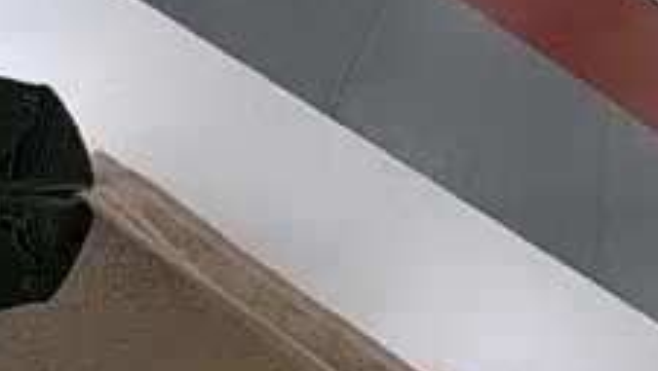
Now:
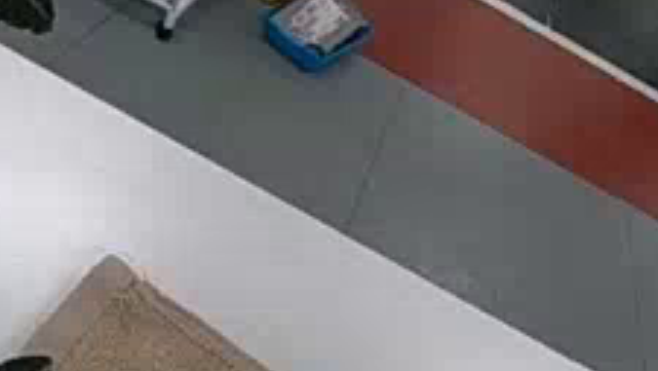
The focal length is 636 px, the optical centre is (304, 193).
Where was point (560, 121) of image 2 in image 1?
[551, 11]
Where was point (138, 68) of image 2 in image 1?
out of view
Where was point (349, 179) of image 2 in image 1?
[336, 60]
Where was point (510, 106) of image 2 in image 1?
out of view
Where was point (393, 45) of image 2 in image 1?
out of view
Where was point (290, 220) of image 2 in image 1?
[281, 102]
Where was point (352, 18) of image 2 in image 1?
out of view
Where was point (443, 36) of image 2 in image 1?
out of view
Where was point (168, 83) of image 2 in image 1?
out of view
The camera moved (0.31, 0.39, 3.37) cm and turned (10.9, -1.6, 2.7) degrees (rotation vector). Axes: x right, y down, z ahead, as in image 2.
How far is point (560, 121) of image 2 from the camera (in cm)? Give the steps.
Same point in image 1: (551, 11)
Lens distortion: small
Without the rotation = (551, 11) rotated by (-10.9, 1.6, -2.7) degrees = (556, 124)
Parallax in x = 556 - 560 = -4 px, too small to triangulate
Depth ≈ 223.9 cm
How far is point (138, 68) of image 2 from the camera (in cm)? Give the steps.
Same point in image 1: out of view, so can't triangulate
Depth ≈ 158.9 cm
